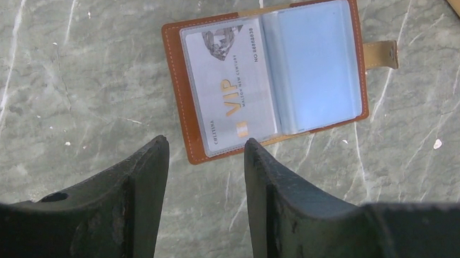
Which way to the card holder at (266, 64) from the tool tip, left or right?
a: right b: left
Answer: a
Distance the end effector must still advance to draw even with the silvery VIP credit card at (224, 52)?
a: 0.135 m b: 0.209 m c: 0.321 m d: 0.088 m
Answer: d
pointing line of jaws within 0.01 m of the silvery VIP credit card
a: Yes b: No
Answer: b
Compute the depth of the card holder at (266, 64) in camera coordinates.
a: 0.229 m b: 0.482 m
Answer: a
